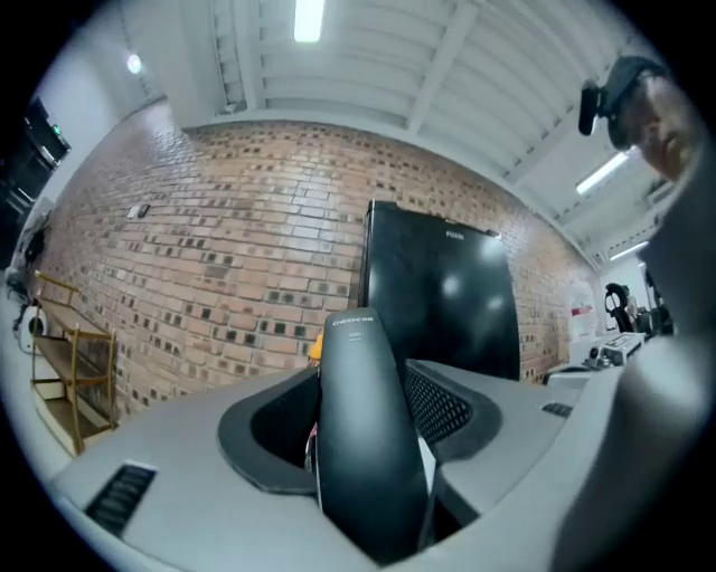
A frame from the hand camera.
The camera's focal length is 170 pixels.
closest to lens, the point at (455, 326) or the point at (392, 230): The point at (455, 326)
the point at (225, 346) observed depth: 0.522 metres
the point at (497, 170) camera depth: 1.543 metres
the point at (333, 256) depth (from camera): 0.729 metres
